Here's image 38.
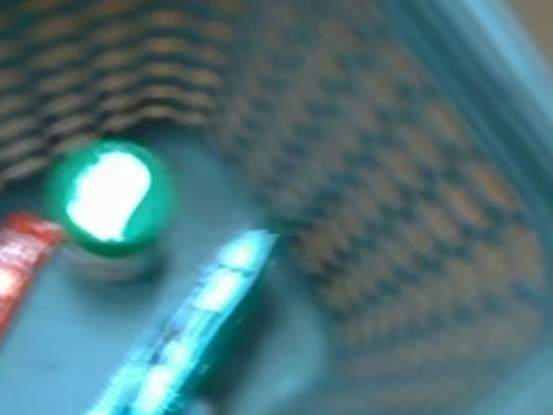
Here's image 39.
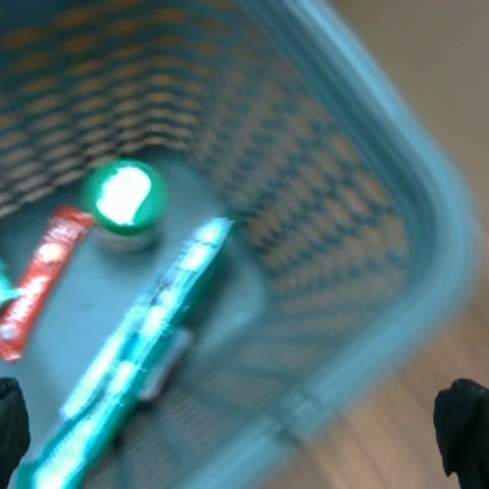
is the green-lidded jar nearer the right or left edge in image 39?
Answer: left
